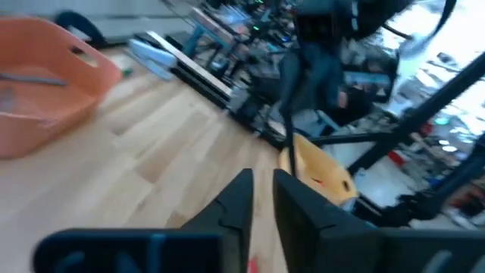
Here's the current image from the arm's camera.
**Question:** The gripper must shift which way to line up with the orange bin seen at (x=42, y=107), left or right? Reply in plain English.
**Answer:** From what I can see, left.

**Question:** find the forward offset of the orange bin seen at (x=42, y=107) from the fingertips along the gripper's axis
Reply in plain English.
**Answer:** Around 9 in forward.

